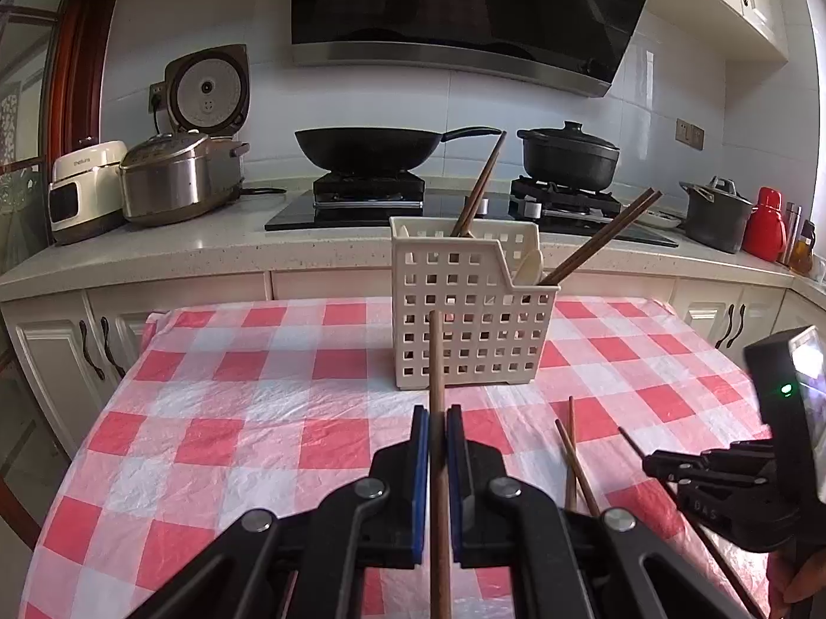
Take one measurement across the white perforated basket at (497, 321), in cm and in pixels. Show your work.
True span ~ 14.3 cm
Edges: (392, 303), (554, 299)
Span in pixels = sqrt((554 - 392)**2 + (303 - 299)**2) = 162 px
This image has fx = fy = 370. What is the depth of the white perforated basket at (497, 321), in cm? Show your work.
Depth = focal length * true span / span in pixels = 370 * 14.3 / 162 = 32.7 cm
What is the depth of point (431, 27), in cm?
67.9
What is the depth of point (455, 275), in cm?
29.6
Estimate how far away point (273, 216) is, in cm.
55.4
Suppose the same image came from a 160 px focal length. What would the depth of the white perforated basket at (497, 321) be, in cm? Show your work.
Depth = focal length * true span / span in pixels = 160 * 14.3 / 162 = 14.1 cm
